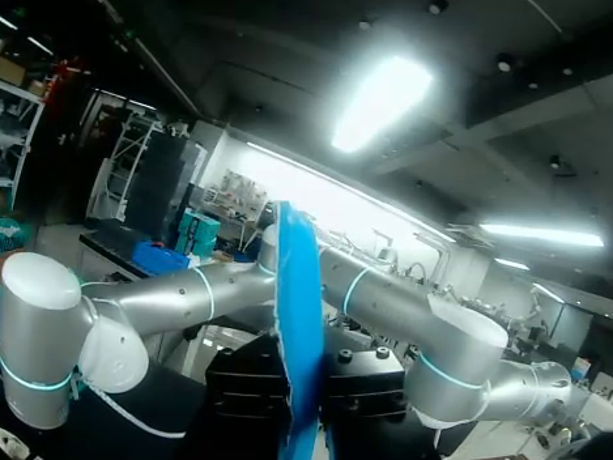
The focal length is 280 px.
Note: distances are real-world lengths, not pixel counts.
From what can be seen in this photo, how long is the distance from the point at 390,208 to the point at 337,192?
1112 millimetres

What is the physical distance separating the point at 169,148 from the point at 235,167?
4101mm

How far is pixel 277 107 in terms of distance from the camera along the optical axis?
450.6cm

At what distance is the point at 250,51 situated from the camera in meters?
2.960

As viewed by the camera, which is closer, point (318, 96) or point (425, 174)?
point (318, 96)

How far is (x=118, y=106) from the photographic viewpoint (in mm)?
3160

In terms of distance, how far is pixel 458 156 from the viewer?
10.429 ft

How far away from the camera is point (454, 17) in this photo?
1.255 metres

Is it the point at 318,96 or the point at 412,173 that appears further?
the point at 412,173

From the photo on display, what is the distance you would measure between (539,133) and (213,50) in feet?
13.698

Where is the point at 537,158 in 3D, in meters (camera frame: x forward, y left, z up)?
(2.101, -2.460, 0.742)

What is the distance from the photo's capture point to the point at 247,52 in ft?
9.908

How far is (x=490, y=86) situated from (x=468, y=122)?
0.484 m

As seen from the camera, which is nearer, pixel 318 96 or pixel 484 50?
pixel 484 50

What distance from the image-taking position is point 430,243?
5.332 metres

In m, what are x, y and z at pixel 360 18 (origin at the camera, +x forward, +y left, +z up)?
(1.726, -0.425, 1.709)

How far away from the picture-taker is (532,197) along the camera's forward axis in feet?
9.303
